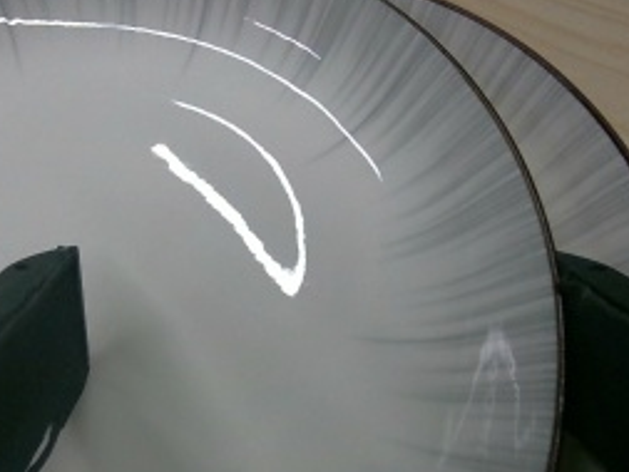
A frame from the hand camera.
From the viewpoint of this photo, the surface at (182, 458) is 4 in away.
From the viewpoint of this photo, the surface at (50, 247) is 5 in away.
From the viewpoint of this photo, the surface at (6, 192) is 6 in away.
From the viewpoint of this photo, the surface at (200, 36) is 6 in away.
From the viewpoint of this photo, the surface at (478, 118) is 4 in away.
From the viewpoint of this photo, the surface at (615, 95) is 7 in away.
